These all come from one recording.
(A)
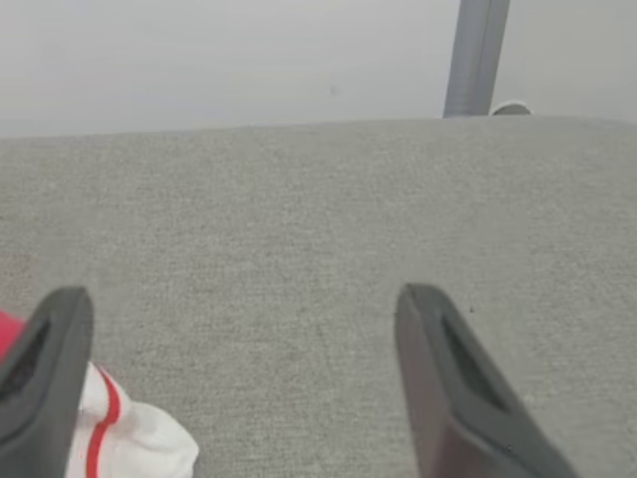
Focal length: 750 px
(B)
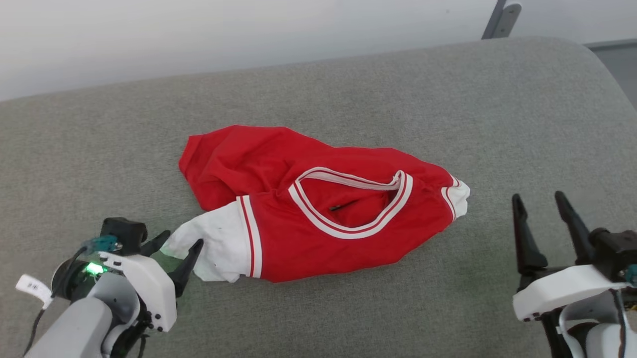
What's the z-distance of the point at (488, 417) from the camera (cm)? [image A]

8.7 centimeters

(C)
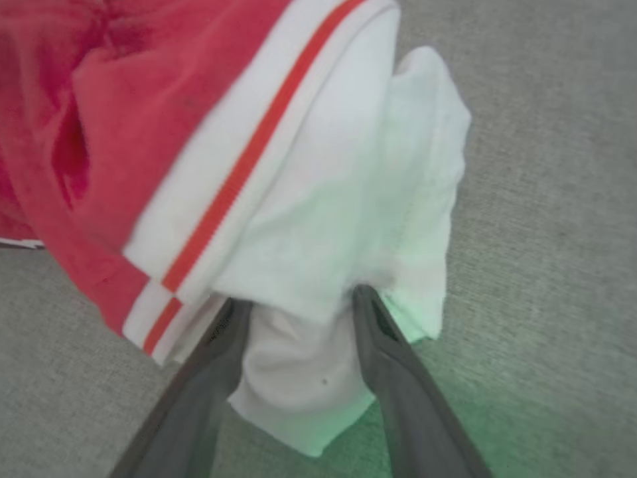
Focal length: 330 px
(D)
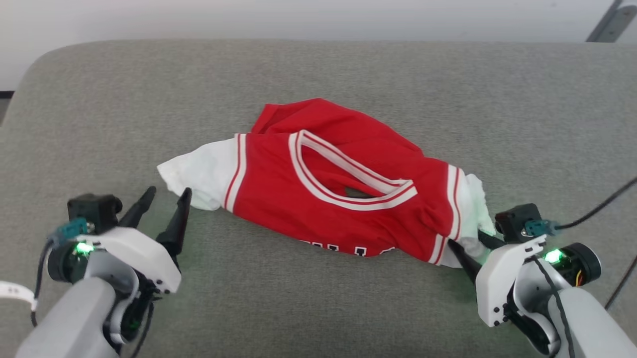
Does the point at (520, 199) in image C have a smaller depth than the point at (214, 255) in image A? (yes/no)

Yes

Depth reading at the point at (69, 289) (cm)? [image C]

11.4 centimeters

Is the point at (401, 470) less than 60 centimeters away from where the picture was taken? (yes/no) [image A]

Yes

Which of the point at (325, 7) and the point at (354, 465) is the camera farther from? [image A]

The point at (325, 7)

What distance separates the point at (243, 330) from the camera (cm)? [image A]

30.9 centimeters

